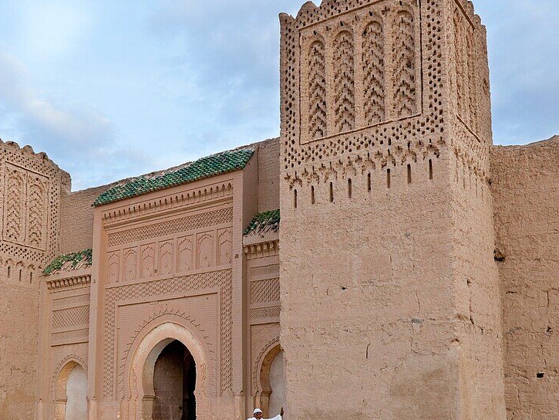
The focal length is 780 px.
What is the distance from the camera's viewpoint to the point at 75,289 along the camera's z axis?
13.5m

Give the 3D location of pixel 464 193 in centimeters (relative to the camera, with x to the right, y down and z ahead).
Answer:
(201, -18, 865)

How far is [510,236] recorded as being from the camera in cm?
928

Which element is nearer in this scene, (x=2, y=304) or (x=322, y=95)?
(x=322, y=95)

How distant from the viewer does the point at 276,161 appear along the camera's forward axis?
38.7ft

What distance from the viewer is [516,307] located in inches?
357

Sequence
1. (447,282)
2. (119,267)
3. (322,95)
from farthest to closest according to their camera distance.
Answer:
1. (119,267)
2. (322,95)
3. (447,282)

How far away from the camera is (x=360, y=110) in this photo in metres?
9.11

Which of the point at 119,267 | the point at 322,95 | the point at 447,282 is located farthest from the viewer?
the point at 119,267

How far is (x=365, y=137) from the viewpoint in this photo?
8970mm

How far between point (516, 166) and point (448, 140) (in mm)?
1457

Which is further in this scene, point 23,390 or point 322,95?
point 23,390

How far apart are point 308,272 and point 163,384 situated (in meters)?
4.82

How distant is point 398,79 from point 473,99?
1155 millimetres

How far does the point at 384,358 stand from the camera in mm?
8211

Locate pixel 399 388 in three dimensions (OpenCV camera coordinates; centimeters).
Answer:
(123, 183, 805)

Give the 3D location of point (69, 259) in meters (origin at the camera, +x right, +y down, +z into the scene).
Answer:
(-3.77, 0.88, 13.86)

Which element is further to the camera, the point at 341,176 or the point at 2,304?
the point at 2,304

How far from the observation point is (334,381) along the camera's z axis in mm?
8483

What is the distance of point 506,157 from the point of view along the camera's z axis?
9534 mm

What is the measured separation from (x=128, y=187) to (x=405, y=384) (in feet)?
22.2

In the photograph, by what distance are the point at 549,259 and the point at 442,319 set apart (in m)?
1.80

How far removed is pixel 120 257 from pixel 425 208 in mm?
6374
